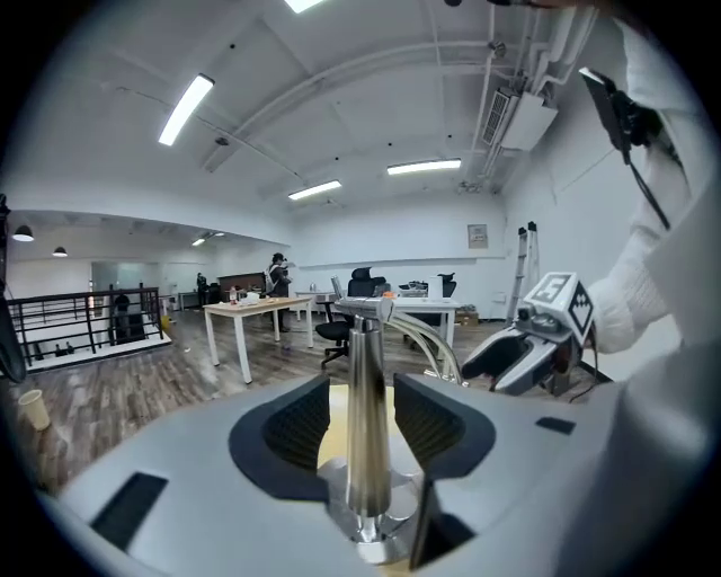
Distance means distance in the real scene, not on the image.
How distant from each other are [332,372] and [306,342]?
1.101m

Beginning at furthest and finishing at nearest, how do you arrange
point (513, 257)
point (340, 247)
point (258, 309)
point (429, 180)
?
1. point (340, 247)
2. point (429, 180)
3. point (513, 257)
4. point (258, 309)

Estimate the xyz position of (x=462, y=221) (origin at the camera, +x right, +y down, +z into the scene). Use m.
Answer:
(2.273, -1.584, 3.452)

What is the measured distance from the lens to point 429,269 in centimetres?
385.7

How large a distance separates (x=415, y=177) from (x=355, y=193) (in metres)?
1.521

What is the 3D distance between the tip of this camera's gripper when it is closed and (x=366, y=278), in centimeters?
200.5

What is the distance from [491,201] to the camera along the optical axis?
3132 mm

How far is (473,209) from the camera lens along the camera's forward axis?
3.320m

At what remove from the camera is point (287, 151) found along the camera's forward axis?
98.58 inches

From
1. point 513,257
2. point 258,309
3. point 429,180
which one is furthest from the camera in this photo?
point 429,180

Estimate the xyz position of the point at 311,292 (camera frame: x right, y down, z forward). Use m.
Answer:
(-1.288, 0.061, 4.089)

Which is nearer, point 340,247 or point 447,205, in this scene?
point 447,205

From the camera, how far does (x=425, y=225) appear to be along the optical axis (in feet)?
12.299

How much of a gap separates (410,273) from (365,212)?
6.376 feet

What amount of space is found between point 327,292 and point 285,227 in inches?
95.74

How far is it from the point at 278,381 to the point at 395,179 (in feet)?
13.854

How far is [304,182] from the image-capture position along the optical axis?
10.896 ft

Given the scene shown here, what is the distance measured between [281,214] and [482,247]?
5299mm

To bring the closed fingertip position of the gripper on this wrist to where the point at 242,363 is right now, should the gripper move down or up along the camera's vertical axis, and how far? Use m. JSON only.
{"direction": "down", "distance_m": 0.660}

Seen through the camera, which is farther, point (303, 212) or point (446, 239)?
point (303, 212)

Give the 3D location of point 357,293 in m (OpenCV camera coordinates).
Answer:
(-0.077, 0.046, 2.158)

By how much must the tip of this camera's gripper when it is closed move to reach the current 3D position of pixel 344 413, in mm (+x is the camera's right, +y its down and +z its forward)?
(-51, 219, 217)

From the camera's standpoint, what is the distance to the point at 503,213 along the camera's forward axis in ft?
10.071

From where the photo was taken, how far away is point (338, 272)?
4.563 meters

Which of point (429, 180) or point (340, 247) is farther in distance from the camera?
point (340, 247)

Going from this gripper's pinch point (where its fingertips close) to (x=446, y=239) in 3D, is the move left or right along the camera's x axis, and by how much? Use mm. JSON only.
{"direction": "right", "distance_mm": 1905}

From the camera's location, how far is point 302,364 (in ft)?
6.241
